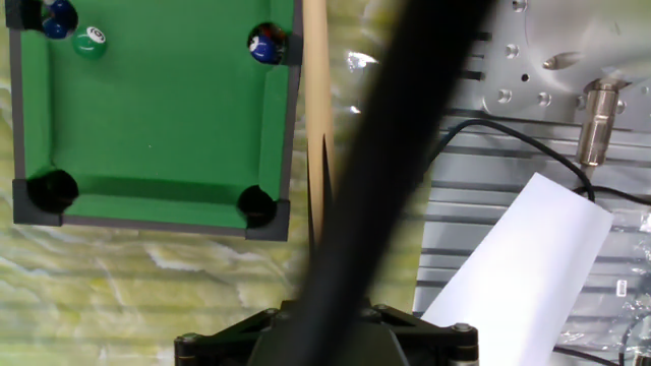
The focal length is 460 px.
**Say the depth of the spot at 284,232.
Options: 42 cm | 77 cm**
42 cm

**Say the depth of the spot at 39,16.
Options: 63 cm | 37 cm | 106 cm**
37 cm

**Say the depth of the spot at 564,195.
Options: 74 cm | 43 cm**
43 cm

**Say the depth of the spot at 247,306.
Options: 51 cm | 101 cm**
51 cm

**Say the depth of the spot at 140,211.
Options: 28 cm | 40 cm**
40 cm

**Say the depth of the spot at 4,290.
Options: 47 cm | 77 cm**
47 cm

